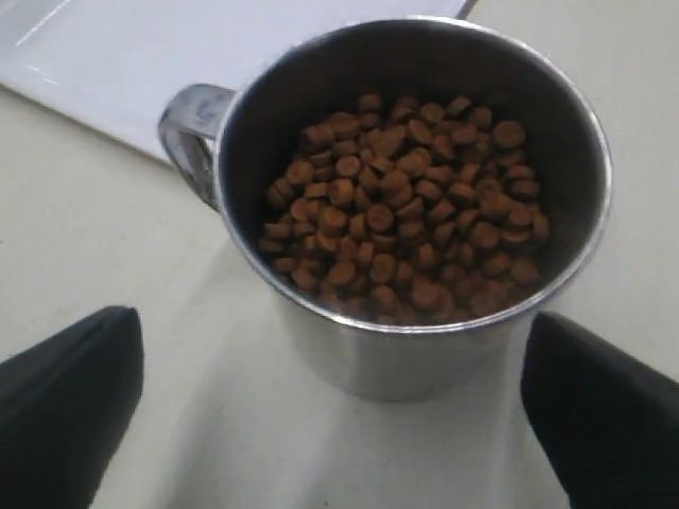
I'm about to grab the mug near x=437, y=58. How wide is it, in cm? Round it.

8 centimeters

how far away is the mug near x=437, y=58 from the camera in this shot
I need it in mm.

146 millimeters

